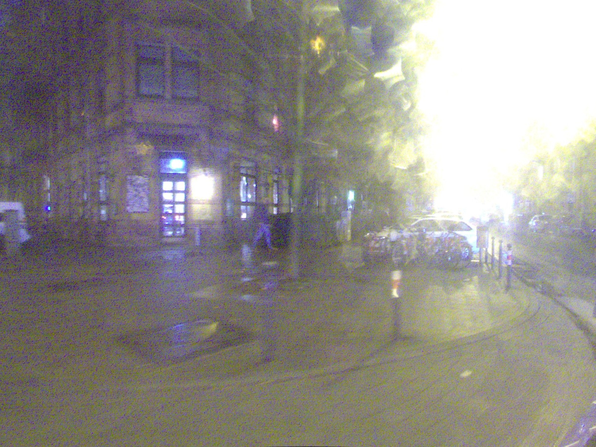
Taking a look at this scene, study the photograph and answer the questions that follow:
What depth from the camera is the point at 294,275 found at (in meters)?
7.29

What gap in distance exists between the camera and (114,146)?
14.7 meters

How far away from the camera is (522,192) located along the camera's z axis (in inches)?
2094

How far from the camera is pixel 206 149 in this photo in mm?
14143

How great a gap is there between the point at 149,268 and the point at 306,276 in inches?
156

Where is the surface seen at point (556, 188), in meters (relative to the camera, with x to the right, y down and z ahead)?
(27.76, -3.65, 38.89)

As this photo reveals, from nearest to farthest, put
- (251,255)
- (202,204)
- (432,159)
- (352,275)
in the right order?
(352,275), (251,255), (202,204), (432,159)

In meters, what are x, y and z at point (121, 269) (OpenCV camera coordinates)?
(-4.24, 1.07, 9.07)

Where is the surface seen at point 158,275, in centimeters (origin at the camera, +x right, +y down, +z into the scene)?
(-305, 108, 819)

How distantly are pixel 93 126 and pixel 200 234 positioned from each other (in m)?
7.14

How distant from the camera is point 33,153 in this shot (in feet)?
86.7

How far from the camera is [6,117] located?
36.7 meters

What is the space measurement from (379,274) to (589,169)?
104 ft

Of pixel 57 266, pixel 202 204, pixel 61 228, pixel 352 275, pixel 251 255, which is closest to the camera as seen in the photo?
pixel 352 275

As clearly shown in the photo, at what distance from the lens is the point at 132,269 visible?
922cm

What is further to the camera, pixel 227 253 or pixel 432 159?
pixel 432 159

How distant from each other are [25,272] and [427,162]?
69315mm

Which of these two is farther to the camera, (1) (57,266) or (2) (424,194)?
(2) (424,194)

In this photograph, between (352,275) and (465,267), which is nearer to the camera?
(352,275)

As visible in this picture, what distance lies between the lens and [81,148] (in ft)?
58.9

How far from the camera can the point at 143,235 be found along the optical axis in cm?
1450

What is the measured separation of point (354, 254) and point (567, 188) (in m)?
33.2

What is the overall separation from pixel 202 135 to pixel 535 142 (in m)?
51.0
